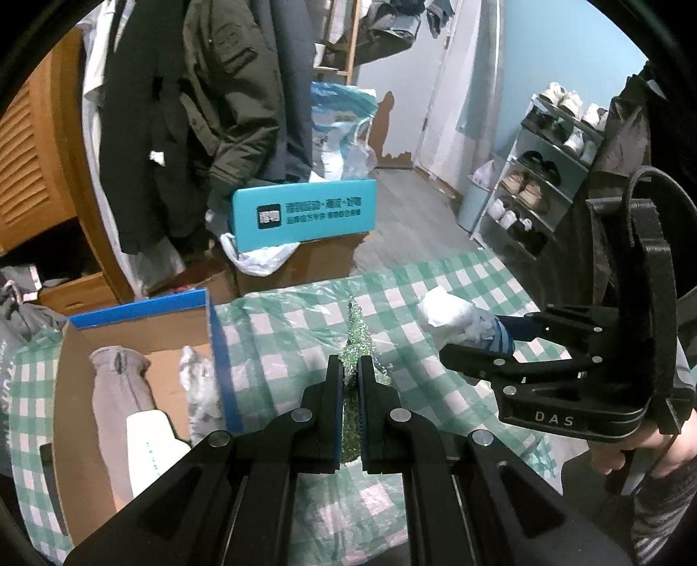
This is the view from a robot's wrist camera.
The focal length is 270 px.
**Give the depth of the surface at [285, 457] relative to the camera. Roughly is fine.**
61 millimeters

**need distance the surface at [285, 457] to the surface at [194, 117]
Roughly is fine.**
623 millimeters

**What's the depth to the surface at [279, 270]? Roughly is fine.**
641 millimeters

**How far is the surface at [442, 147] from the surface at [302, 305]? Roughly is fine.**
1723 millimeters

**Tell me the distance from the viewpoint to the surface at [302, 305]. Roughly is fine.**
406 millimeters

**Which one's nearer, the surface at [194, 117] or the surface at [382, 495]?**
the surface at [382, 495]

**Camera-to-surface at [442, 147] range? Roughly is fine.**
1574 millimeters

